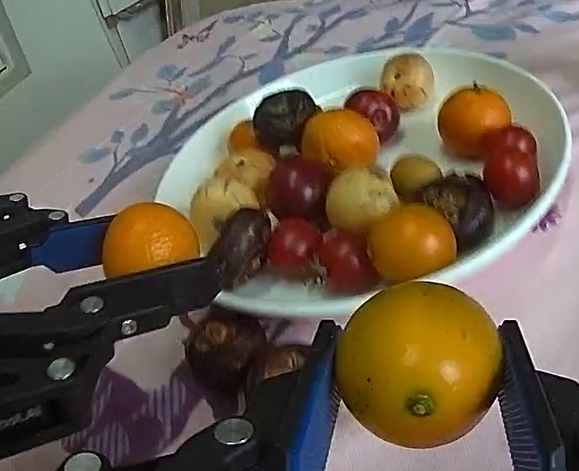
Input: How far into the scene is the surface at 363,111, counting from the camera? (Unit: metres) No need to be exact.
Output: 0.32 metres.
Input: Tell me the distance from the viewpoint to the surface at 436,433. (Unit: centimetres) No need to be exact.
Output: 10 centimetres.
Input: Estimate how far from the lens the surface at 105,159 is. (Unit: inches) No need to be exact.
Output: 19 inches.
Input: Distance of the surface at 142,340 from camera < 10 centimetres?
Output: No.
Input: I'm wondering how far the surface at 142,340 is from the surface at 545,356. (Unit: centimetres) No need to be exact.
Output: 21 centimetres.
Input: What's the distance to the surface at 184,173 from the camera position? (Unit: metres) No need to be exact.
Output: 0.35 metres.
